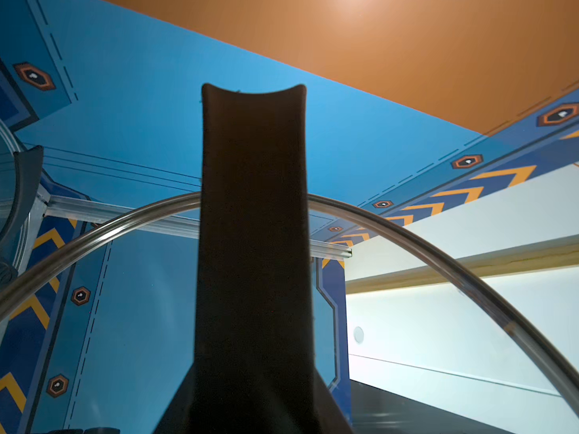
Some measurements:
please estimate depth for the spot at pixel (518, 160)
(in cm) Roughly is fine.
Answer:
51 cm
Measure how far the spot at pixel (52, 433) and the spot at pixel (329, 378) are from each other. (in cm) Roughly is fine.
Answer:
73 cm
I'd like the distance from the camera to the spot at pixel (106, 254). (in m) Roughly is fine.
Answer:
0.69 m
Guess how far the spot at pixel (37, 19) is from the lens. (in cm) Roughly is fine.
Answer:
25 cm
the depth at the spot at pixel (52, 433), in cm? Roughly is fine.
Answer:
41 cm
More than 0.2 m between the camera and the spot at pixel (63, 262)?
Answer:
no
